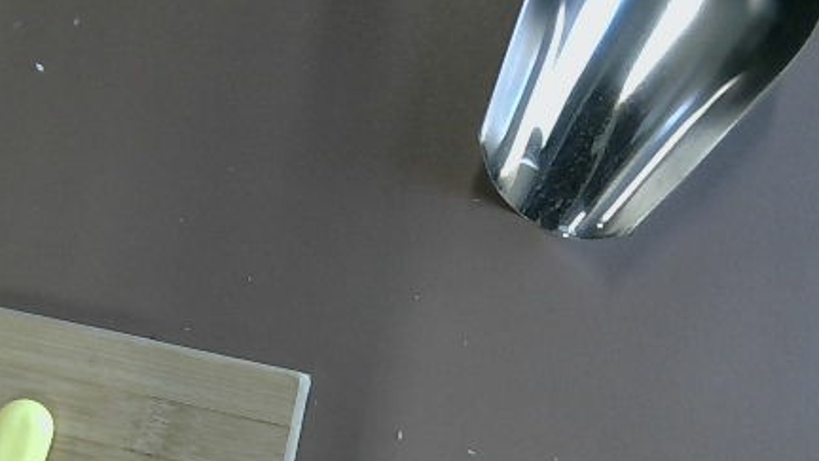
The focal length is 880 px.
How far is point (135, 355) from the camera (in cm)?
33.6
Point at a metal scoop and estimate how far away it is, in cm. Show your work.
Location: (662, 16)
Edge pixels: (521, 9), (761, 93)
Size in the image = sqrt((761 - 521)^2 + (93 - 9)^2) = 254 px
True size ≈ 9.0 cm
Distance = focal length * true size / size in the image = 880 * 9.0 / 254 = 31.2 cm
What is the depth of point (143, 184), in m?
0.350
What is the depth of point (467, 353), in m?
0.347
